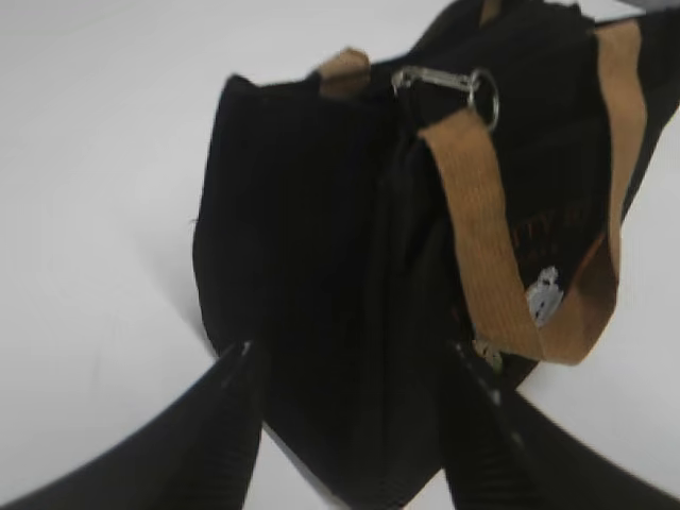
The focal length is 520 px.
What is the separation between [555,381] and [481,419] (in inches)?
9.17

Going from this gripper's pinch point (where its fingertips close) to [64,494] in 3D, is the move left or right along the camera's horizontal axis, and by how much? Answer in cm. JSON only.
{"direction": "left", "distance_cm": 3.6}

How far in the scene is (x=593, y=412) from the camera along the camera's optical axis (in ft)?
0.93

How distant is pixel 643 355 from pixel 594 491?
28.3 centimetres

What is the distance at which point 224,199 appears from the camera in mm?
230

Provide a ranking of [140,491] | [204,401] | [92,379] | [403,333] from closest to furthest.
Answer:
[140,491] < [204,401] < [403,333] < [92,379]

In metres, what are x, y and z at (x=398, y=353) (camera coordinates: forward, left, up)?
(0.202, -0.022, -0.044)

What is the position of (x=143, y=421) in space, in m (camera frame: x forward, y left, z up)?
(0.279, 0.106, -0.096)

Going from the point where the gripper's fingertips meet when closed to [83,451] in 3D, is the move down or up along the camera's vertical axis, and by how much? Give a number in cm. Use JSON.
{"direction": "down", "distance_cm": 7.5}

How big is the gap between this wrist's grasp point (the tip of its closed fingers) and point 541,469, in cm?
5.5

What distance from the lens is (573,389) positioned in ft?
0.96

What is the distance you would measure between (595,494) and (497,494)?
0.059ft

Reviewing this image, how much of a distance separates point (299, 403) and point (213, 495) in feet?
0.56

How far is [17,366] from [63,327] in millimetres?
30

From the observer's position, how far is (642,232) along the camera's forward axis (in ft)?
1.20

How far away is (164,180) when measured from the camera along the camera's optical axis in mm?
397

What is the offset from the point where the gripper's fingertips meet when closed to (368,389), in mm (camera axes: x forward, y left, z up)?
(91, -8, -28)

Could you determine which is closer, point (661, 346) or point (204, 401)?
point (204, 401)

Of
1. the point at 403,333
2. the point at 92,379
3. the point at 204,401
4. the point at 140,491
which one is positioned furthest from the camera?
the point at 92,379

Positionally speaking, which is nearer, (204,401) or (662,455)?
(204,401)

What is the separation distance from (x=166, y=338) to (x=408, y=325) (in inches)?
6.88

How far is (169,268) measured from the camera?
0.34 meters

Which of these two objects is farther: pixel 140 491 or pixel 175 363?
pixel 175 363

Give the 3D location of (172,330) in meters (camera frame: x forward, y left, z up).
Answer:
(0.314, 0.102, -0.054)

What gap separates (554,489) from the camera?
6.5cm

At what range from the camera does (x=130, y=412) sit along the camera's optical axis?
0.28 metres

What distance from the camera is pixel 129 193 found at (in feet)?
1.27
